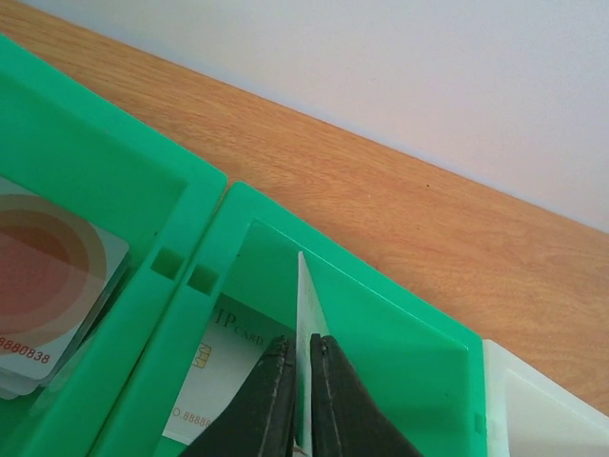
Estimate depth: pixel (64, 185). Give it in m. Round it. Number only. 0.13
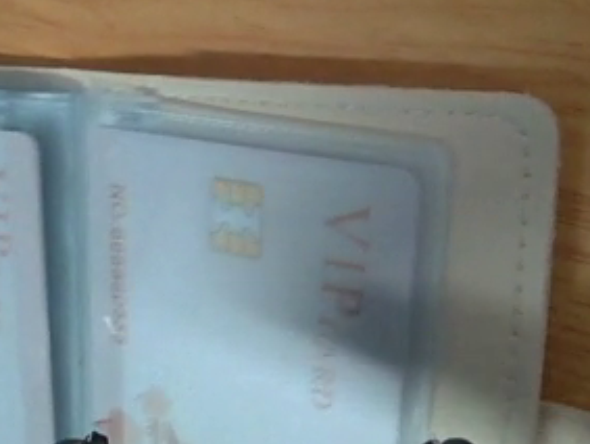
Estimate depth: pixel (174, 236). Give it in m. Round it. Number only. 0.12
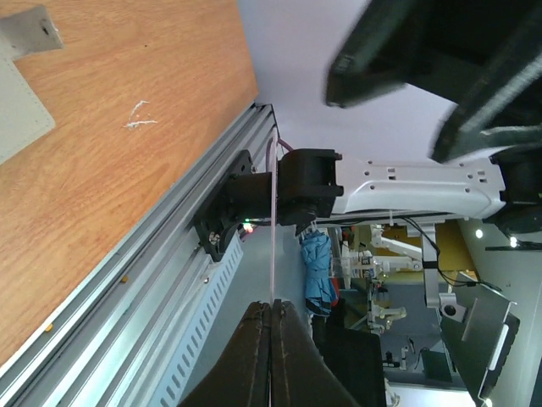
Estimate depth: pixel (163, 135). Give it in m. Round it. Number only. 0.34
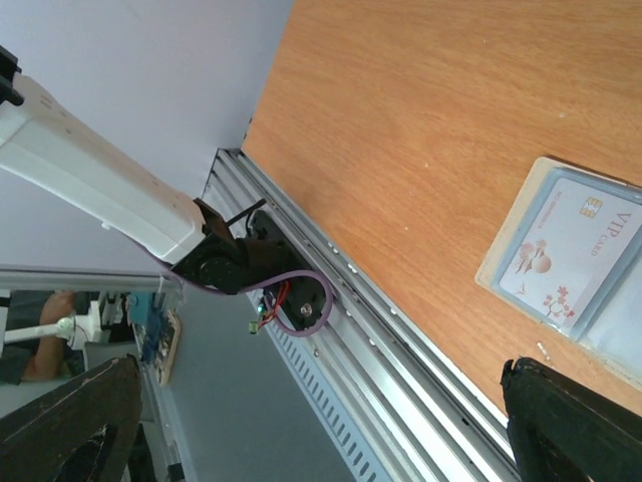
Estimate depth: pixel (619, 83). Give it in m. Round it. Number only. 0.25
